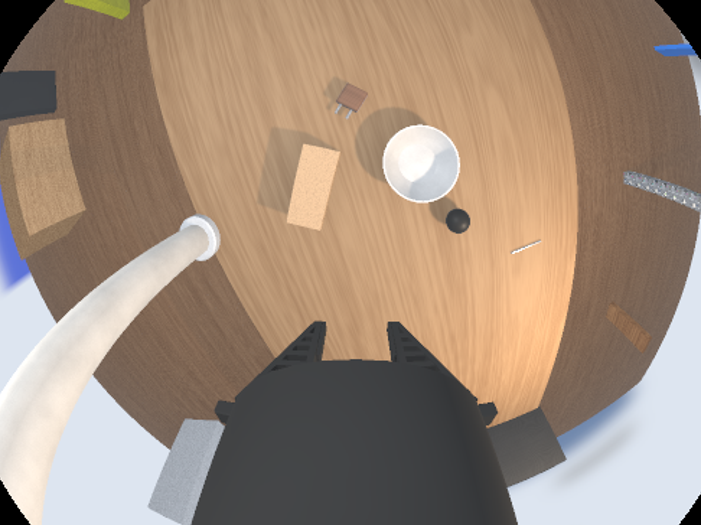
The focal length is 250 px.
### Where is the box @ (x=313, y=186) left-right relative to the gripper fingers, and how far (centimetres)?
Roughly 6.4 centimetres to the left.

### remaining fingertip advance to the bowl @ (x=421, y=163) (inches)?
Looks like 12.3 inches.

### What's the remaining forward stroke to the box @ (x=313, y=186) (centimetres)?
27.1 centimetres in the pointing direction.

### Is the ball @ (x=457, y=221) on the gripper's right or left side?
Easy: right.

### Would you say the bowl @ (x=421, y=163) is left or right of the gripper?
Pretty sure it's right.

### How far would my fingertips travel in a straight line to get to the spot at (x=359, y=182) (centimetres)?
That's about 31.9 centimetres.

